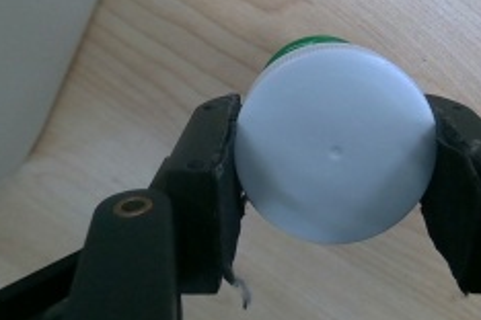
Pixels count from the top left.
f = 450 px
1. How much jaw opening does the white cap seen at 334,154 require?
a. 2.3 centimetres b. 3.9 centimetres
b
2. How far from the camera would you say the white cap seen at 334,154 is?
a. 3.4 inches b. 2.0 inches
a
